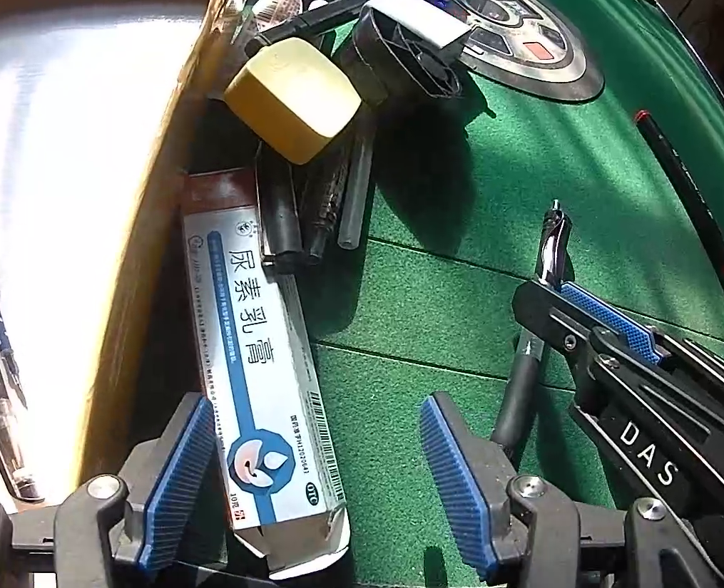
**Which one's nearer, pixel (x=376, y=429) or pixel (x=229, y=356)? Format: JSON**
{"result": "pixel (x=229, y=356)"}

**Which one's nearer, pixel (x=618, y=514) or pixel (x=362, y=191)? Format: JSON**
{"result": "pixel (x=618, y=514)"}

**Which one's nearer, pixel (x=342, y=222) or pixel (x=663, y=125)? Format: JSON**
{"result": "pixel (x=342, y=222)"}

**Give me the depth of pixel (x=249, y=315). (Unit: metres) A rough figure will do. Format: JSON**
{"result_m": 0.14}

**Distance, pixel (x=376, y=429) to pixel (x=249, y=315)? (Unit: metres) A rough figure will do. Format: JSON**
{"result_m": 0.06}

